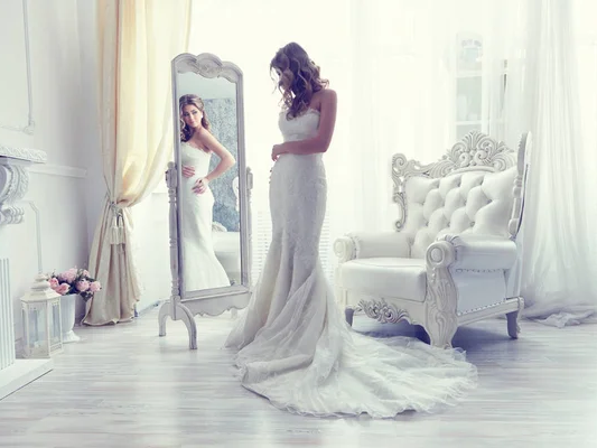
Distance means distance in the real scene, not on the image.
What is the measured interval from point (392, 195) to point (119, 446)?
2.67 metres

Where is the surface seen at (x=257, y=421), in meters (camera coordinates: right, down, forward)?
(-0.16, 0.75, 2.06)

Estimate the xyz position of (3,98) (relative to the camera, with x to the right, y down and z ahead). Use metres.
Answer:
(-1.73, -0.74, 3.16)

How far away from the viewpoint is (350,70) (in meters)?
4.25

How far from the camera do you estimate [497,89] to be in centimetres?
403

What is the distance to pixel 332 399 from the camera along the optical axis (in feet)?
7.10

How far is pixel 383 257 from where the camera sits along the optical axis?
3.59 metres

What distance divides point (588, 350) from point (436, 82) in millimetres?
2146

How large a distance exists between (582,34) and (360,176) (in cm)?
192

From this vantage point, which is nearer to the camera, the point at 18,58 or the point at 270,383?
the point at 270,383

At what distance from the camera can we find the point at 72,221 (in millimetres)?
3942

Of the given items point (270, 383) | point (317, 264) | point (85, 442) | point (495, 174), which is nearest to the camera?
point (85, 442)

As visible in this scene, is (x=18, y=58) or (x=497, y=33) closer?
(x=18, y=58)

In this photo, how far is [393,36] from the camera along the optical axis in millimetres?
4209

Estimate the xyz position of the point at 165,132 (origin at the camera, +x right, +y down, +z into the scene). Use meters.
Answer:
(-0.97, -0.66, 3.93)

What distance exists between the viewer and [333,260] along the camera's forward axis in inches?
172

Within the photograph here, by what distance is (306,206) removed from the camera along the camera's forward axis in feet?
9.49

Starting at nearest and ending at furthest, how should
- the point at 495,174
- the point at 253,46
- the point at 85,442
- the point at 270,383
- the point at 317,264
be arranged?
the point at 85,442
the point at 270,383
the point at 317,264
the point at 495,174
the point at 253,46

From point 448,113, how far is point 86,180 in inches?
111

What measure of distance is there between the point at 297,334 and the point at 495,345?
1220mm

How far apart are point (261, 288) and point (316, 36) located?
2242 millimetres

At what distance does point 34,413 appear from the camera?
2202 millimetres
